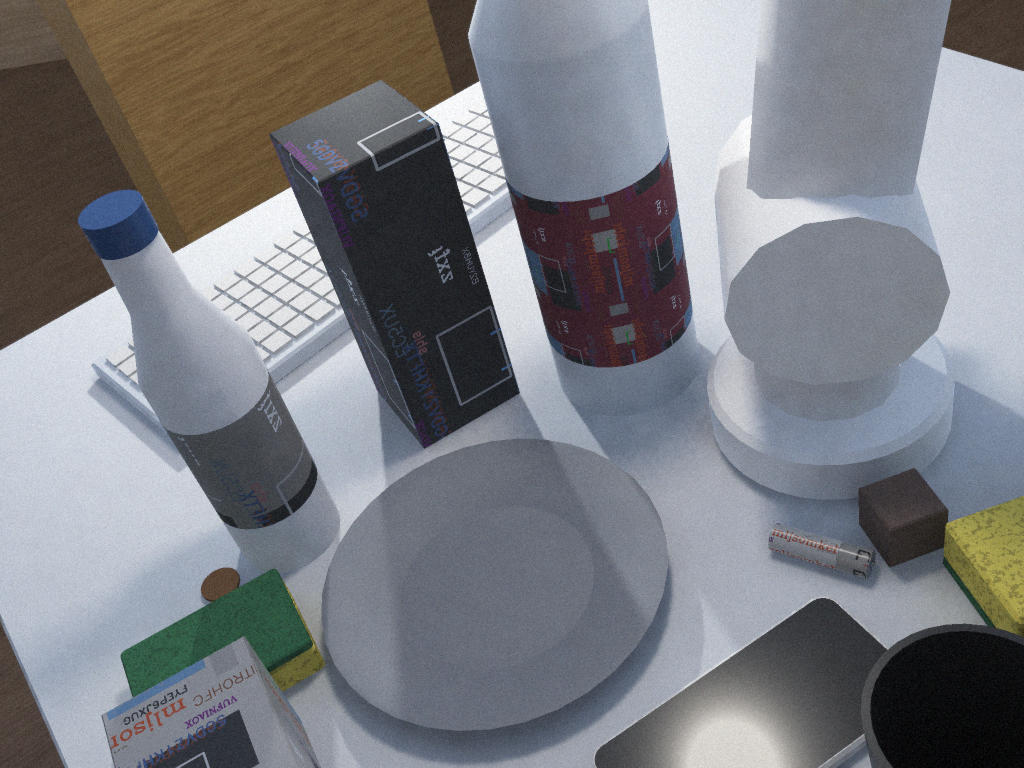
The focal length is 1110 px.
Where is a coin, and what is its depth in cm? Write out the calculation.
Pixel: (220, 583)
Endpoints: (201, 593), (237, 572)
Apparent size = sqrt((237 - 201)^2 + (593 - 572)^2) = 42 px
Real size ≈ 2.3 cm
Depth = focal length * real size / apparent size = 1110 * 2.3 / 42 = 60.8 cm
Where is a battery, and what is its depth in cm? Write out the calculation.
Pixel: (822, 550)
Endpoints: (770, 535), (874, 565)
Apparent size = sqrt((874 - 770)^2 + (565 - 535)^2) = 108 px
Real size ≈ 5.1 cm
Depth = focal length * real size / apparent size = 1110 * 5.1 / 108 = 52.4 cm
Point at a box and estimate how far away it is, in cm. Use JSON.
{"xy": [400, 257], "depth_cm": 59.3}
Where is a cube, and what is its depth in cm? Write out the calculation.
Pixel: (902, 517)
Endpoints: (889, 477), (918, 556)
Apparent size = sqrt((918 - 889)^2 + (556 - 477)^2) = 84 px
Real size ≈ 4.1 cm
Depth = focal length * real size / apparent size = 1110 * 4.1 / 84 = 54.2 cm
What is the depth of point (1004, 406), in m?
0.60
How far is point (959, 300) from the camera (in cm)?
66.6
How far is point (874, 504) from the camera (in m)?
0.54
